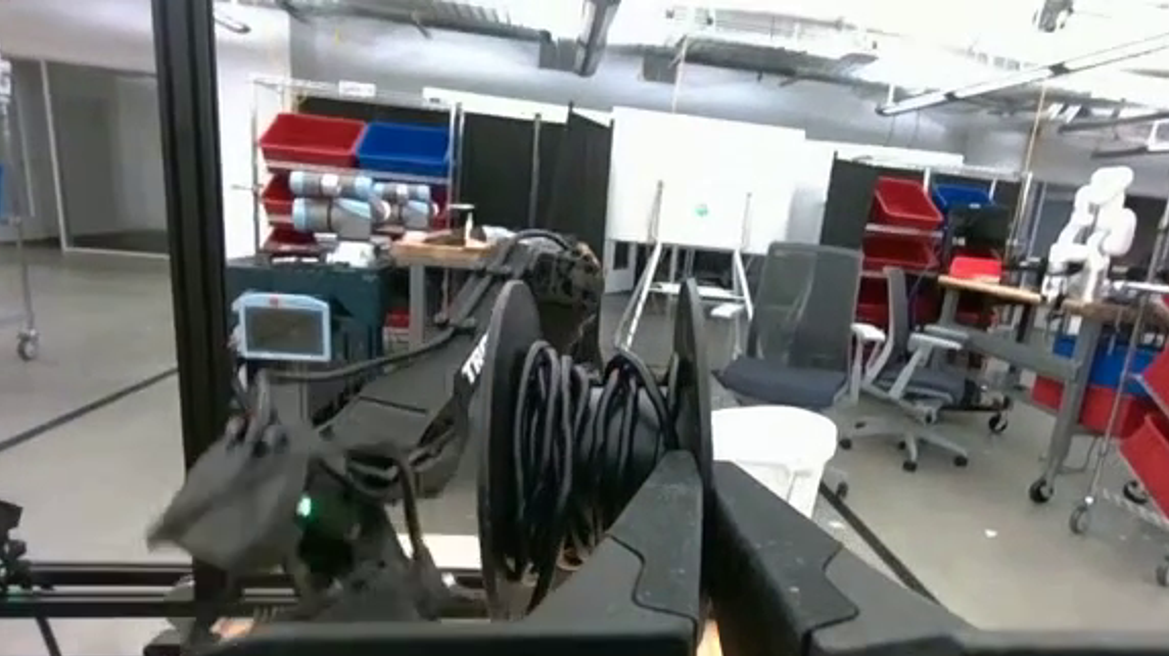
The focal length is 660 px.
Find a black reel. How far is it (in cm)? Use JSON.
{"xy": [581, 426], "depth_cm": 12.5}
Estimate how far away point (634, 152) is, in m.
4.716
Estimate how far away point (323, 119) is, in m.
3.533
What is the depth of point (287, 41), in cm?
496.0
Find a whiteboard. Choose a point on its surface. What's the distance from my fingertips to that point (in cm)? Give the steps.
Where the fingertips would meet: pixel (705, 483), depth ≈ 10.9 cm
Whiteboard: pixel (722, 160), depth ≈ 482.6 cm
Ahead = object depth - fingertip depth = 482.6 - 10.9 = 471.7 cm
Right of the fingertips ≈ 58.6 cm
Down from the fingertips ≈ -155.6 cm
Distance = √(ahead² + right² + down²) = √(471.7² + 58.6² + (-155.6)²) = 500.1 cm
